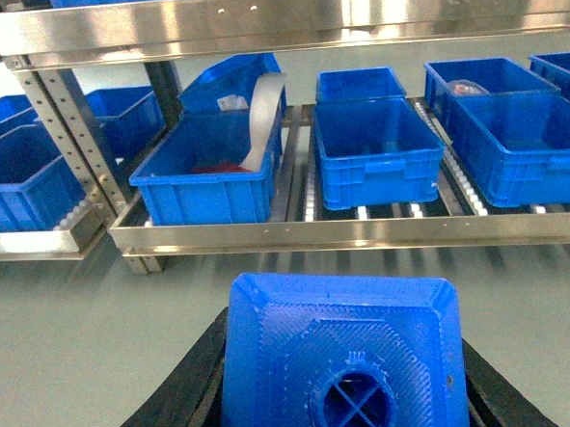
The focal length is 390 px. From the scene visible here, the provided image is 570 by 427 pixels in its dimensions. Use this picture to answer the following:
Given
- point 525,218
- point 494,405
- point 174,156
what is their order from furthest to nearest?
point 174,156 → point 525,218 → point 494,405

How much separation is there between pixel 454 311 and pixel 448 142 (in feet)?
4.973

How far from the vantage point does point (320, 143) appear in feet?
3.575

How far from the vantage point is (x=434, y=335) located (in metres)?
0.066

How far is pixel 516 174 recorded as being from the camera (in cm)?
96.3

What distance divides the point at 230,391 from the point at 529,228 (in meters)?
1.119

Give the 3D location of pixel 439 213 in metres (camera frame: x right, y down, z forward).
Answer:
(0.428, 0.000, 1.063)

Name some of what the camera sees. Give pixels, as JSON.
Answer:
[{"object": "crate", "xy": [211, 172]}]

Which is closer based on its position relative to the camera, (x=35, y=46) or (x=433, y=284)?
(x=433, y=284)

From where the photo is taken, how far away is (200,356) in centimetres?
7.4

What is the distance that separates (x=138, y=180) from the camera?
3.286 feet

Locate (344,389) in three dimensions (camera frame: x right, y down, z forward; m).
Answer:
(0.010, 0.030, 0.065)

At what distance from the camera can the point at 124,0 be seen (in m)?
0.739

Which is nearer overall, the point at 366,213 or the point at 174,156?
the point at 366,213

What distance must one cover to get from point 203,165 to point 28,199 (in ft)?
1.812

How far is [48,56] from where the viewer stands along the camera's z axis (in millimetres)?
811

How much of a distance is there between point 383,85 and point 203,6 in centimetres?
119.9

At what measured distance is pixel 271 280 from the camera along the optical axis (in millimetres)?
73
